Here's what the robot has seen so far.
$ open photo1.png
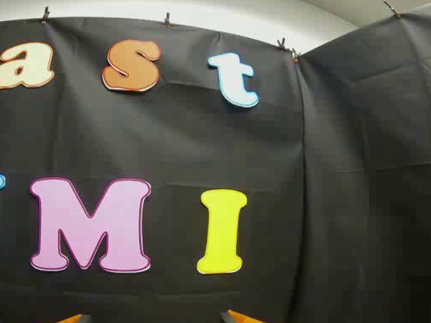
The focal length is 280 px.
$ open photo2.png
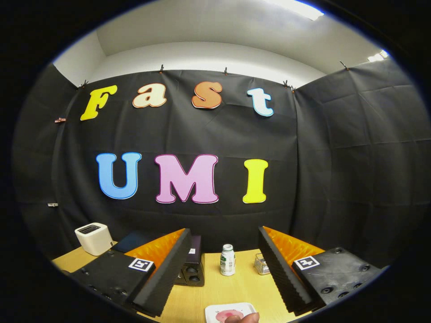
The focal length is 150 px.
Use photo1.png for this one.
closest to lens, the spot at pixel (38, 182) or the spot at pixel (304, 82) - the spot at pixel (38, 182)
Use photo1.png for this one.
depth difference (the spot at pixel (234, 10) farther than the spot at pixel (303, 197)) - 30.2 centimetres
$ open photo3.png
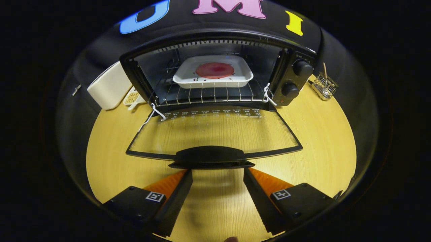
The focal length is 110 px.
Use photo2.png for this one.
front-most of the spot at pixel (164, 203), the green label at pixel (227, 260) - the green label at pixel (227, 260)
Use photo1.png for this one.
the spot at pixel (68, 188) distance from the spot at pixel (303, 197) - 84.0 centimetres
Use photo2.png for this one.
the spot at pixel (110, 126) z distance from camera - 81.7 centimetres
